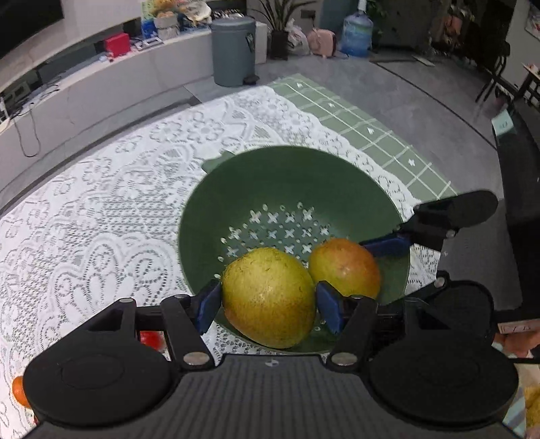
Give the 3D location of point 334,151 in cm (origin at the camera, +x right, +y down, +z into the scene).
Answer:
(9.9, -11.7, 38.0)

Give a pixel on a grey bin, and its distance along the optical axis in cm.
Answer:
(233, 51), 110.4 cm

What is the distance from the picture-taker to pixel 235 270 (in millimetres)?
147

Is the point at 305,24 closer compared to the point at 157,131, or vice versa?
the point at 157,131

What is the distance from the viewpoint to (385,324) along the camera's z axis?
8.7 cm

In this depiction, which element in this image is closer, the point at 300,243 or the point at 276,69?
the point at 300,243

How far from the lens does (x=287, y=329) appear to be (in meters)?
0.132

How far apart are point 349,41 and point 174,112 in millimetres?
1643

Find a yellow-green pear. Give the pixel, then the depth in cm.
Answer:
[268, 297], 13.2 cm

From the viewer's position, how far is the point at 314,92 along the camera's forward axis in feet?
1.601

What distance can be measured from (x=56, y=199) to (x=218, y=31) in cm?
119.8

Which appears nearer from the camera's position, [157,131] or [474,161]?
[157,131]

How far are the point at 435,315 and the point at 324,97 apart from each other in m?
0.511

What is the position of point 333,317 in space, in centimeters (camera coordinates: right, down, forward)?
(2.9, 4.2, 10.9)

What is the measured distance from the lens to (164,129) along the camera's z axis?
1.305ft

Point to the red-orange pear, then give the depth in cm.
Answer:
(344,267), 19.2 cm

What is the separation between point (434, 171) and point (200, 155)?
39.7 cm

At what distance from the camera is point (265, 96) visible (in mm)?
462

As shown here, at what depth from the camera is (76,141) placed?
1.023m

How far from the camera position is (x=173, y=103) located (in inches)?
46.88

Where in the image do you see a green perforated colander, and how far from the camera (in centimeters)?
(287, 189), 28.5 centimeters
